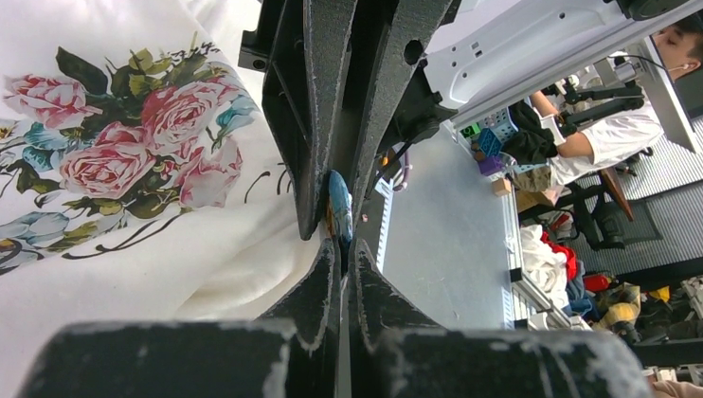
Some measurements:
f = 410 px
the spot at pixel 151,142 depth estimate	34.3 centimetres
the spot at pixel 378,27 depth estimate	15.7 centimetres
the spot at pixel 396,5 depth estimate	14.8 centimetres
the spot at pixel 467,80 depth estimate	46.7 centimetres
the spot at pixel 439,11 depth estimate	15.2 centimetres
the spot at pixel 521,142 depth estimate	97.4 centimetres
